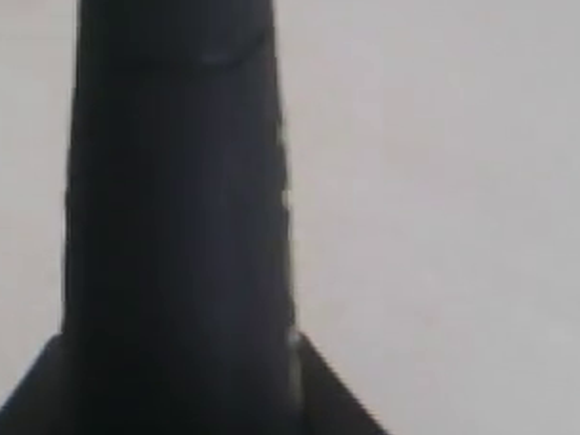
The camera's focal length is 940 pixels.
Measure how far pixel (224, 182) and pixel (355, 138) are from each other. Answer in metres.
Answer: around 0.147 m
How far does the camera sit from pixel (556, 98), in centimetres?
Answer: around 23.1 cm
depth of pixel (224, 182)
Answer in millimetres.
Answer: around 84 mm
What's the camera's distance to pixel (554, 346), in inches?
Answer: around 9.1 in
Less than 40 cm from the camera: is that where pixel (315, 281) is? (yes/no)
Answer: yes
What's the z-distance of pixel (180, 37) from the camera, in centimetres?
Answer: around 8.5 cm
